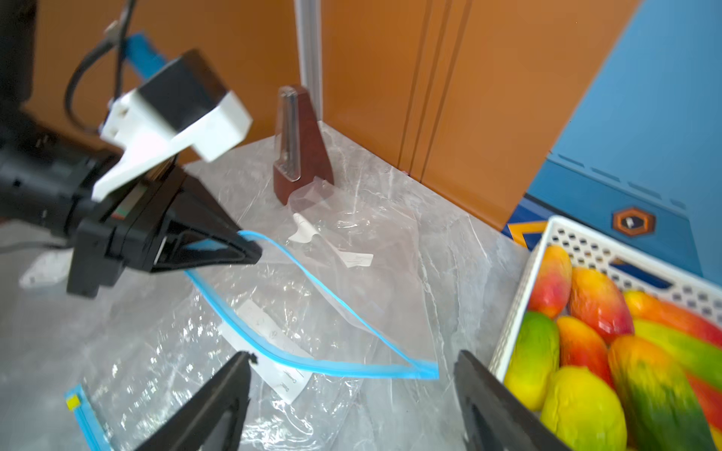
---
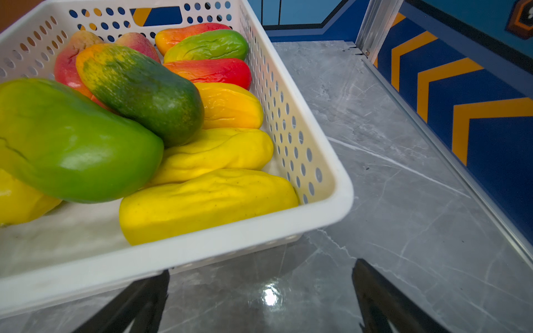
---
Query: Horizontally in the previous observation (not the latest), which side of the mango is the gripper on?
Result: left
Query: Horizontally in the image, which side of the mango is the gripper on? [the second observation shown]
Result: right
